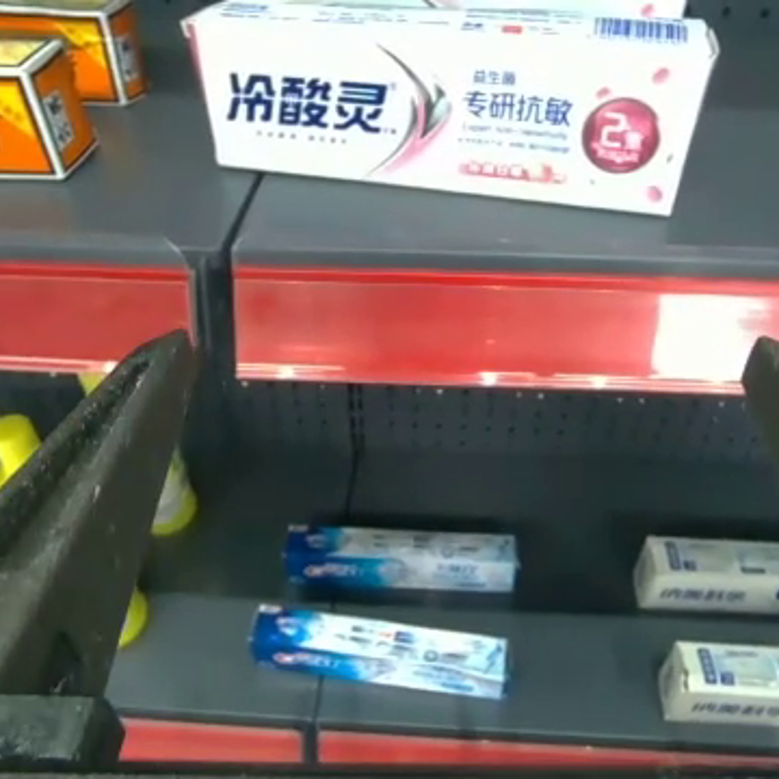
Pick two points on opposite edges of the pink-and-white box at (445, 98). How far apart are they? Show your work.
Real size ≈ 18.5 cm
Endpoints: (202, 82), (696, 115)
Size in pixels = √((696 - 202)² + (115 - 82)²) = 495 px
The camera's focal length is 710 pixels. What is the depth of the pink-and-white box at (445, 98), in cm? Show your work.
Distance from the camera = focal length · real size / size in pixels = 710 · 18.5 / 495 = 26.5 cm
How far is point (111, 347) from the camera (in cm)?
26.0
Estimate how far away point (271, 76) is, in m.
0.268
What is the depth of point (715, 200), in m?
0.282
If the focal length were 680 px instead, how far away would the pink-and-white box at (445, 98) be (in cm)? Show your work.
Distance from the camera = focal length · real size / size in pixels = 680 · 18.5 / 495 = 25.4 cm
